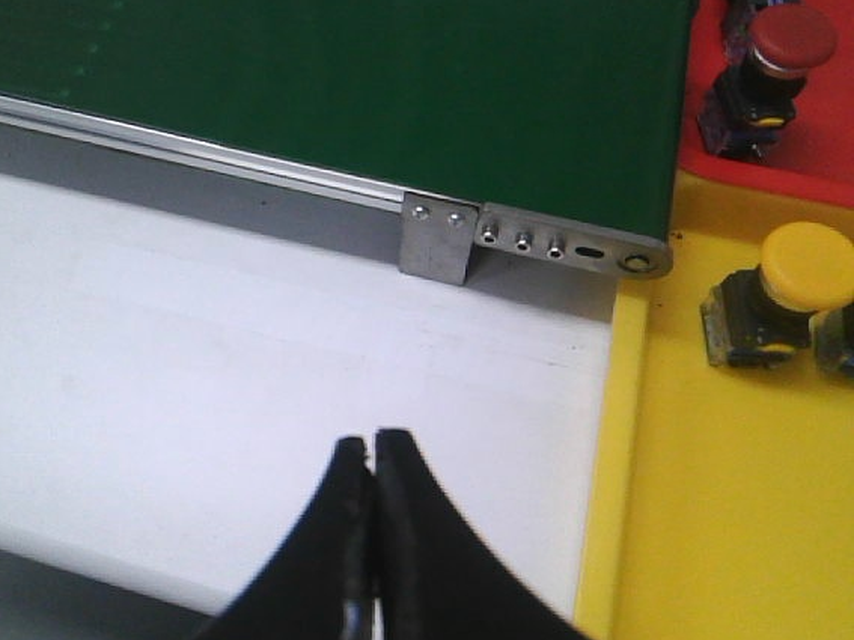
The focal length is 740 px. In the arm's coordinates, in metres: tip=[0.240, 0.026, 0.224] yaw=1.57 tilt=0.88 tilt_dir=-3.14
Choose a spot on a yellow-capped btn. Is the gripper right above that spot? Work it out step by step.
Yellow-capped btn: at (758, 313)
Spot straight below the gripper: (394, 629)
Gap right in the image ≈ 0.157 m
Gap up in the image ≈ 0.114 m
Image right, in the arm's axes = (cos(yaw), sin(yaw)) = (cos(1.57), sin(1.57)) = (0.001, 1.000)
Image up, in the arm's axes = (-sin(yaw), cos(yaw)) = (-1.000, 0.001)
Move = gap right · image right + gap up · image up = 0.157 · (0.001, 1.000) + 0.114 · (-1.000, 0.001) = (-0.114, 0.157) m
New position = tip + move = (0.240, 0.026) + (-0.114, 0.157) = (0.126, 0.183) m
Distance to move = √((-0.114)² + 0.157²) = 0.194 m
Lined up (within 0.02 m)? 0.194 ≥ 0.02, so no
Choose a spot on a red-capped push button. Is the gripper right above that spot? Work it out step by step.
Red-capped push button: at (791, 35)
Spot straight below the gripper: (394, 629)
Gap right in the image ≈ 0.190 m
Gap up in the image ≈ 0.237 m
Image right, in the arm's axes = (cos(yaw), sin(yaw)) = (cos(1.57), sin(1.57)) = (0.001, 1.000)
Image up, in the arm's axes = (-sin(yaw), cos(yaw)) = (-1.000, 0.001)
Move = gap right · image right + gap up · image up = 0.190 · (0.001, 1.000) + 0.237 · (-1.000, 0.001) = (-0.237, 0.190) m
New position = tip + move = (0.240, 0.026) + (-0.237, 0.190) = (0.003, 0.216) m
Distance to move = √((-0.237)² + 0.190²) = 0.304 m
Lined up (within 0.02 m)? 0.304 ≥ 0.02, so no
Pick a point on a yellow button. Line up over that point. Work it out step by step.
Yellow button: at (805, 255)
Spot straight below the gripper: (394, 629)
Gap right in the image ≈ 0.162 m
Gap up in the image ≈ 0.122 m
Image right, in the arm's axes = (cos(yaw), sin(yaw)) = (cos(1.57), sin(1.57)) = (0.001, 1.000)
Image up, in the arm's axes = (-sin(yaw), cos(yaw)) = (-1.000, 0.001)
Move = gap right · image right + gap up · image up = 0.162 · (0.001, 1.000) + 0.122 · (-1.000, 0.001) = (-0.122, 0.162) m
New position = tip + move = (0.240, 0.026) + (-0.122, 0.162) = (0.118, 0.188) m
Distance to move = √((-0.122)² + 0.162²) = 0.203 m
Lined up before moving (within 0.02 m)? 0.203 ≥ 0.02, so no
